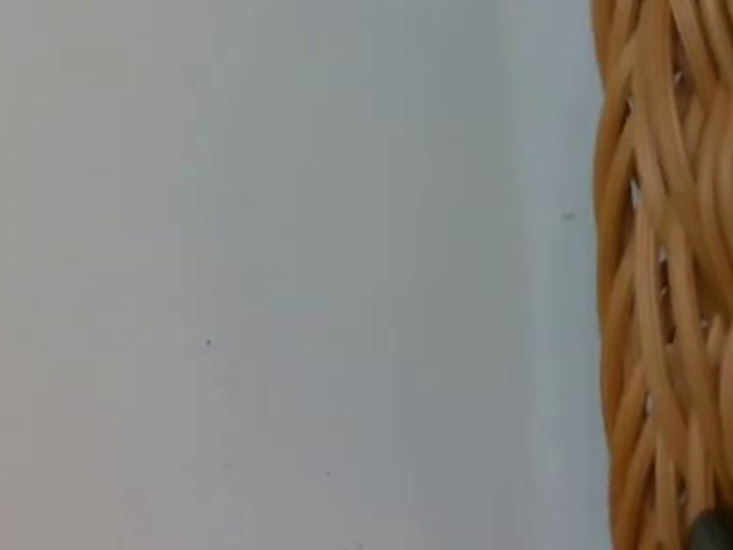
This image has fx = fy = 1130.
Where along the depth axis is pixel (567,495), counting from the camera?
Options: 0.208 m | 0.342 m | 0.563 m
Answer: 0.342 m
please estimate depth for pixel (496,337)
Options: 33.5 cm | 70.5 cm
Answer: 33.5 cm
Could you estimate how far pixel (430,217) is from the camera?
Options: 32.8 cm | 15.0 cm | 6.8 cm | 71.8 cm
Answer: 32.8 cm
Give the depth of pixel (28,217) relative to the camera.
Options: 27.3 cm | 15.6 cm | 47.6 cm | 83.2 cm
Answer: 27.3 cm
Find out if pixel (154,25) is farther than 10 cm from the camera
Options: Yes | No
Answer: Yes
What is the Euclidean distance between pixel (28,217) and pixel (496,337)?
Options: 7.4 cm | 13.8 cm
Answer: 13.8 cm
